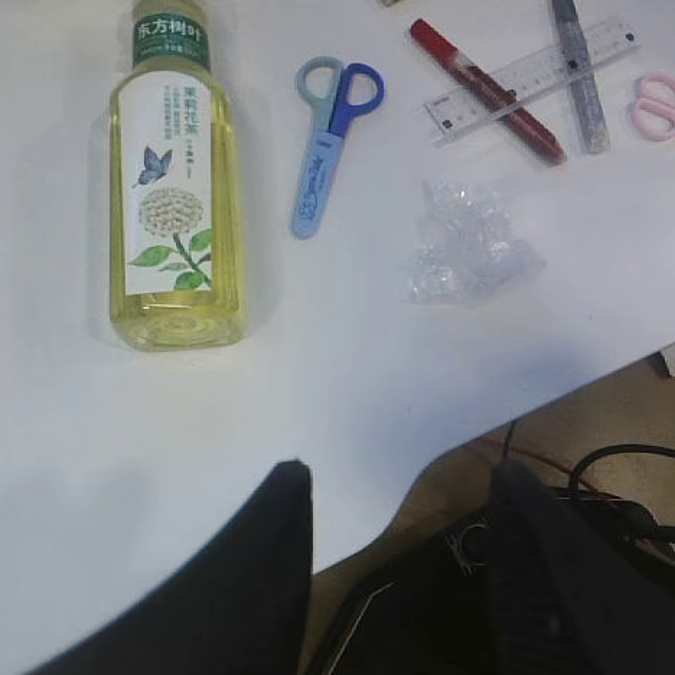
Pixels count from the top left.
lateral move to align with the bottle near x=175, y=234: left 0.103 m
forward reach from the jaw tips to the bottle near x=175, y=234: 0.220 m
